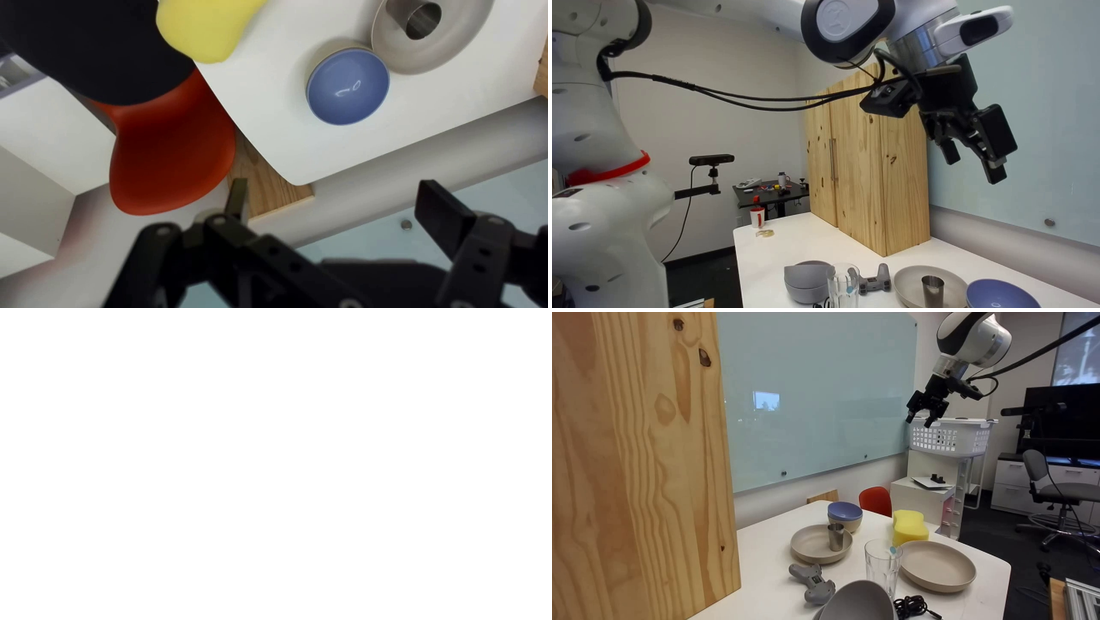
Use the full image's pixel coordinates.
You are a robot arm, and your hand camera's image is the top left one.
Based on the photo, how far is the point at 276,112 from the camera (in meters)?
0.695

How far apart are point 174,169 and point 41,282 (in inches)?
29.94

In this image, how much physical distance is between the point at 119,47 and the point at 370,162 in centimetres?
77.3

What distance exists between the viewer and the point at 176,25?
0.453 metres

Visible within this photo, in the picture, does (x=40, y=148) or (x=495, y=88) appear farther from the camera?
(x=40, y=148)

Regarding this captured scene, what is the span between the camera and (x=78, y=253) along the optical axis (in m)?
1.160

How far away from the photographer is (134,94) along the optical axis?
3.116 ft

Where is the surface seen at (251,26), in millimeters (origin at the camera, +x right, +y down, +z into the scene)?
(-41, -225, 551)

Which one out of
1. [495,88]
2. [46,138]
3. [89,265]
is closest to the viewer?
[495,88]

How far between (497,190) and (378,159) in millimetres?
303

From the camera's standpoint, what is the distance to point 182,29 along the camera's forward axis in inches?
18.02

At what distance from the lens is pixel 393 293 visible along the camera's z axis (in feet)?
0.275

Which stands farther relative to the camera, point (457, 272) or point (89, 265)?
point (89, 265)

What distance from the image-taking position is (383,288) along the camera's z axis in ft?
0.280

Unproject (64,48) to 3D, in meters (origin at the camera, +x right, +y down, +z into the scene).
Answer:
(-0.544, -0.274, 0.815)

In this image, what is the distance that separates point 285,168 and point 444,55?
1.439 feet

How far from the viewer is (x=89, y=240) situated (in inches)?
46.23
